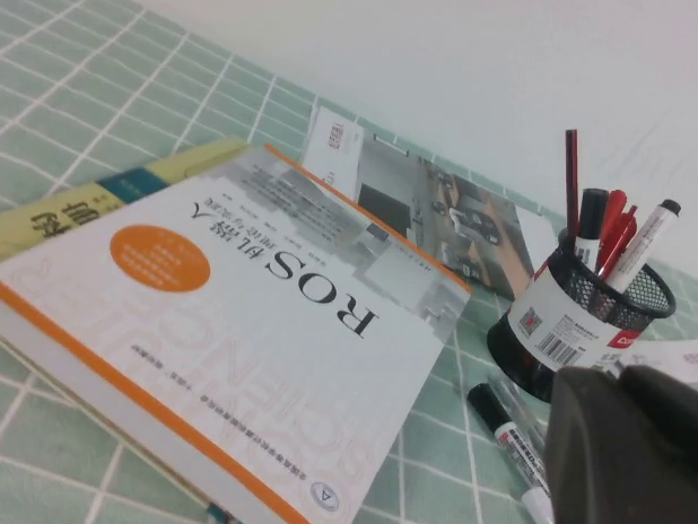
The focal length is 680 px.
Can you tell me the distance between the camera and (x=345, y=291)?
16.32 inches

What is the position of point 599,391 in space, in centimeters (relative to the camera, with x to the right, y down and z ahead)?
(3.7, 1.9, 10.1)

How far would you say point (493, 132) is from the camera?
0.783 metres

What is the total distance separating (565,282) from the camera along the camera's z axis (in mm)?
464

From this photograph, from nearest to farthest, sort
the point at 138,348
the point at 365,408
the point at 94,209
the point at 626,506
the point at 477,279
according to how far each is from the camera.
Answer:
1. the point at 626,506
2. the point at 138,348
3. the point at 365,408
4. the point at 94,209
5. the point at 477,279

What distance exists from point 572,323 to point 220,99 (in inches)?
15.11

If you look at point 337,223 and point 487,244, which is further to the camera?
point 487,244

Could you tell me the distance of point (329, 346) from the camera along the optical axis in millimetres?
369

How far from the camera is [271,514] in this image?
0.278m

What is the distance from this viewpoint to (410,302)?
0.443 meters

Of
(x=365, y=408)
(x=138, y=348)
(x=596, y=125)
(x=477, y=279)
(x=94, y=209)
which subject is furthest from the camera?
(x=596, y=125)

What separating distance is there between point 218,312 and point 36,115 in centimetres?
24.7

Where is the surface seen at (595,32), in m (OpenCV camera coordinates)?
(0.252, -0.235, 0.711)

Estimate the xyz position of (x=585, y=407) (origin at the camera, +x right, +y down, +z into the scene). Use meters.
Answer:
(0.033, 0.020, 0.097)

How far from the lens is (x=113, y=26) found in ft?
2.201

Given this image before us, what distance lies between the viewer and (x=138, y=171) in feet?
1.475

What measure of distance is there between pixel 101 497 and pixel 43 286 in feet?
0.314

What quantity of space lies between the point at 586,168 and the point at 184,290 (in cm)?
58.7

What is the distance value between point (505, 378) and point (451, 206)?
0.246 m

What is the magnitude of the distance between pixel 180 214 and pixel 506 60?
1.534 ft

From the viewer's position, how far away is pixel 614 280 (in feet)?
1.560

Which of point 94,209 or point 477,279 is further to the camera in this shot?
point 477,279

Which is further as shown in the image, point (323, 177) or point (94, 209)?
point (323, 177)
